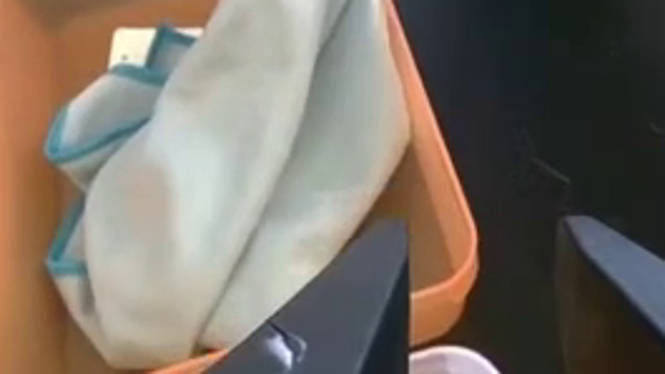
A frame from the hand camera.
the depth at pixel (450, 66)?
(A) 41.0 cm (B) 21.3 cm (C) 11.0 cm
A
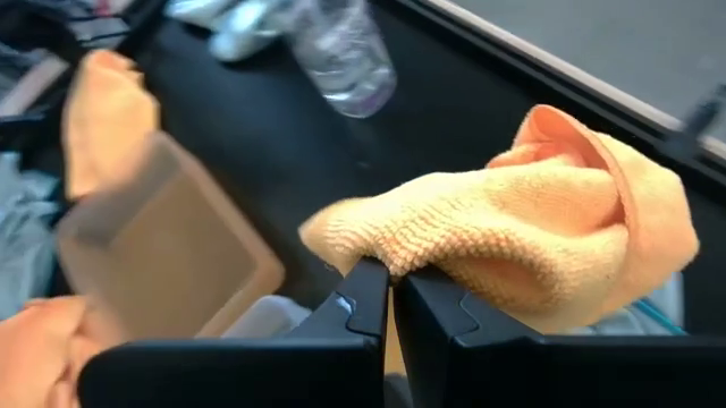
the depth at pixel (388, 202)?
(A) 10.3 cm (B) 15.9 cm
A
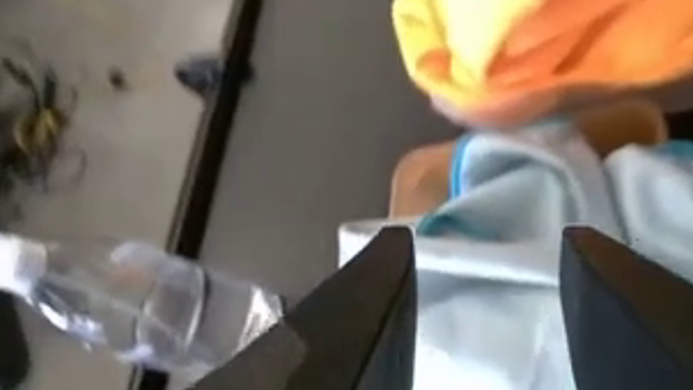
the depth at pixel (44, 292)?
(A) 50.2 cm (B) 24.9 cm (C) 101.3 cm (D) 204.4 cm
A
